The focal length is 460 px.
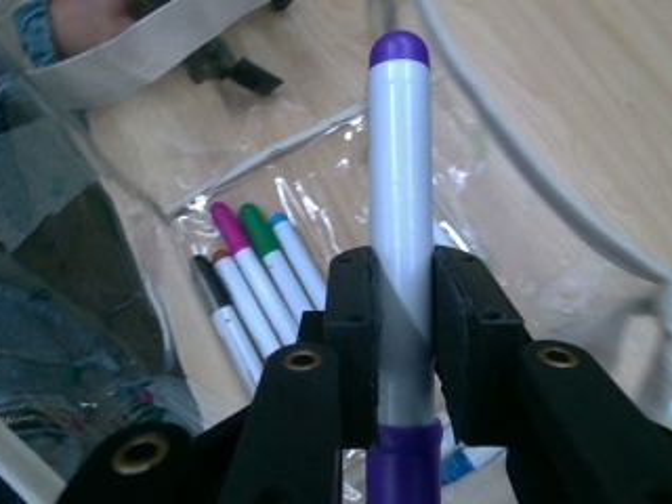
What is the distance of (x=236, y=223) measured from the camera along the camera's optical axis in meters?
0.348

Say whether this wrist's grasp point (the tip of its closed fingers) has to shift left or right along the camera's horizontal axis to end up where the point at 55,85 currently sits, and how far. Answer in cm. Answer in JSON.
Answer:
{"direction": "left", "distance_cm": 13.8}

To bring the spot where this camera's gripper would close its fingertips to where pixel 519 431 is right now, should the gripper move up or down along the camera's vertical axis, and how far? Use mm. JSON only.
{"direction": "down", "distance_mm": 23}

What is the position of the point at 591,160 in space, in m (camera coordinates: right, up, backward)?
(0.207, 0.074, -0.356)

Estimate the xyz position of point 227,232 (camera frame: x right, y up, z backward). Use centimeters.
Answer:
(-7.9, 1.5, -34.4)

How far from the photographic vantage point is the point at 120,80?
22.1 centimetres

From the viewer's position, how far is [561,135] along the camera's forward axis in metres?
0.365

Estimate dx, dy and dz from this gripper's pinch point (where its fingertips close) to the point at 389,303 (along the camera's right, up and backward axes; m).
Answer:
(-0.002, -0.006, -0.001)

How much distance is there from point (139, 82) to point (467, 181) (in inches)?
9.45

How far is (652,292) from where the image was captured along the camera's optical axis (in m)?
0.122

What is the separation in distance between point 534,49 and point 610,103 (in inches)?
3.19

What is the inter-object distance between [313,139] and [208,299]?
152 millimetres

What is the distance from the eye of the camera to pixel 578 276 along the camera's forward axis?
12.96 inches

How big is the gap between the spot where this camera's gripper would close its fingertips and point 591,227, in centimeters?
6.1

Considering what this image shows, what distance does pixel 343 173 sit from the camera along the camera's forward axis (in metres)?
0.368

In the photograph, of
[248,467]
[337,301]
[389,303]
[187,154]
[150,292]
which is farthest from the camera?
[187,154]

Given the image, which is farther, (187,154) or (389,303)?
(187,154)

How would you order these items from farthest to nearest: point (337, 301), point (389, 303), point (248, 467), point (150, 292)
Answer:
1. point (150, 292)
2. point (389, 303)
3. point (337, 301)
4. point (248, 467)

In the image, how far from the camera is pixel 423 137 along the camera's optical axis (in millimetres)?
119

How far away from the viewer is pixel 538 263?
1.096 ft

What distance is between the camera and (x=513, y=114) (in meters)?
0.374

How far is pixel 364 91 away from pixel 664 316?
320mm

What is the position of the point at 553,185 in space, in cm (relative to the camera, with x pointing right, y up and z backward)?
(6.4, 2.0, -13.1)

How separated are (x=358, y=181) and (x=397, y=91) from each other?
247 mm

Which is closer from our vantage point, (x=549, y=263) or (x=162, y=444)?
(x=162, y=444)

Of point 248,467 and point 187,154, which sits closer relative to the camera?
point 248,467

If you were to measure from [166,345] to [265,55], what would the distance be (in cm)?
26.0
